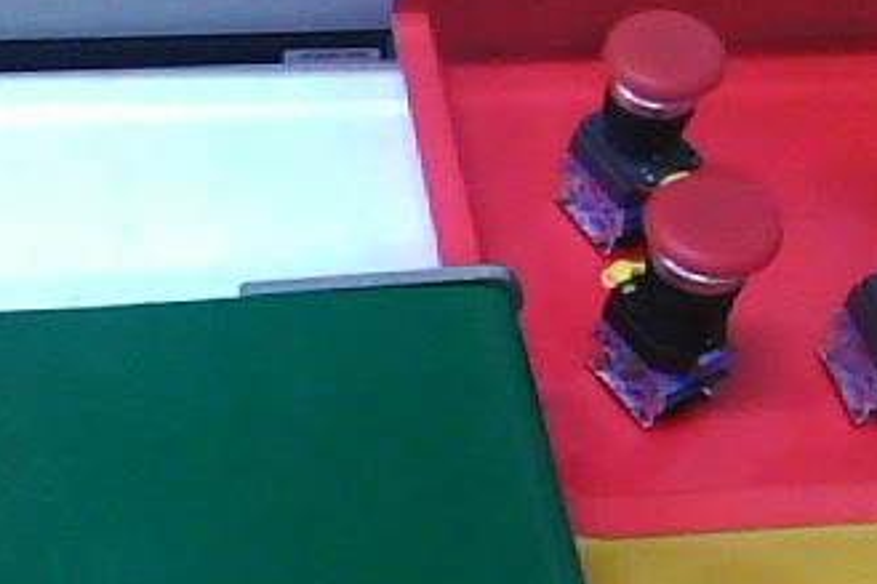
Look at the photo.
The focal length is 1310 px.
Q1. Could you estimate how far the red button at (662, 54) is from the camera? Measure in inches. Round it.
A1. Close to 16 in.

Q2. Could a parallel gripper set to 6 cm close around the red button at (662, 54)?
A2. Yes

